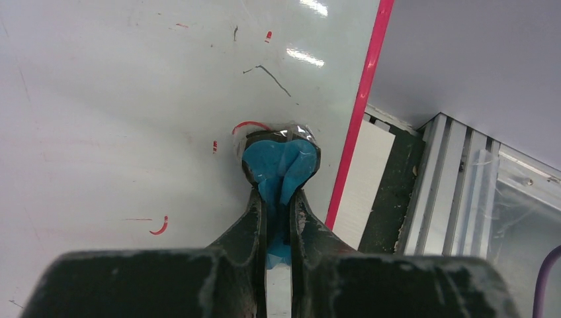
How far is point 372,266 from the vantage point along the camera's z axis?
0.103 feet

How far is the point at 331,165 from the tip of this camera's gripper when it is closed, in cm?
3.2

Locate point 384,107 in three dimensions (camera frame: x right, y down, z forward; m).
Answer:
(0.140, -0.073, 0.401)

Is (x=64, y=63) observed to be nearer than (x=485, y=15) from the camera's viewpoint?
Yes

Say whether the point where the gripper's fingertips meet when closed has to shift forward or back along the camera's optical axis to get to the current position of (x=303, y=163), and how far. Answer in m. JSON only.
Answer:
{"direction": "back", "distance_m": 0.034}

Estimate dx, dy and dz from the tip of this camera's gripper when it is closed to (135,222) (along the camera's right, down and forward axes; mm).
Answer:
(-80, 16, 7)

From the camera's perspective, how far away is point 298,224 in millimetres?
95

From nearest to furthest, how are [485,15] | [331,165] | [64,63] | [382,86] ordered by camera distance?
1. [64,63]
2. [331,165]
3. [485,15]
4. [382,86]

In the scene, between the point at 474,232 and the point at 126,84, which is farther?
the point at 474,232

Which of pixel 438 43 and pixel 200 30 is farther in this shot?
pixel 438 43

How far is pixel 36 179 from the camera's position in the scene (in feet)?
0.45

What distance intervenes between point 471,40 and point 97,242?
0.37 meters

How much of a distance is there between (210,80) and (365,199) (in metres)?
0.24

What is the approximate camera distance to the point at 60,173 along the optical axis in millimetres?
139

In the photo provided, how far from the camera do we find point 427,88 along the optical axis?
359mm

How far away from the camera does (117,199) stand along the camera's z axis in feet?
0.49

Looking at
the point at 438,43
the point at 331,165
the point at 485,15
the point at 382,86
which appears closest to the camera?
the point at 331,165

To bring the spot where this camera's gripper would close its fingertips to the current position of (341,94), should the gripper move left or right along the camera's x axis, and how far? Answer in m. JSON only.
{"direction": "right", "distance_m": 0.029}

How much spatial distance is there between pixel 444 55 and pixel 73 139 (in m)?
0.35

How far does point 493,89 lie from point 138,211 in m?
0.38

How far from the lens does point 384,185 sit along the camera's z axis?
34.2 centimetres

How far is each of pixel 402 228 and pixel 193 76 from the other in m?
0.29

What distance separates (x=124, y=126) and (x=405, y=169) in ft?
1.05

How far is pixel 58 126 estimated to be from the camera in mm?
129

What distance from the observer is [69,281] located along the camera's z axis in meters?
0.03

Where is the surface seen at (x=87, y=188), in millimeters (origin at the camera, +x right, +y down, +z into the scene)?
(-101, 15, 145)

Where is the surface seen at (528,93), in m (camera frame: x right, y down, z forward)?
(0.270, -0.074, 0.314)
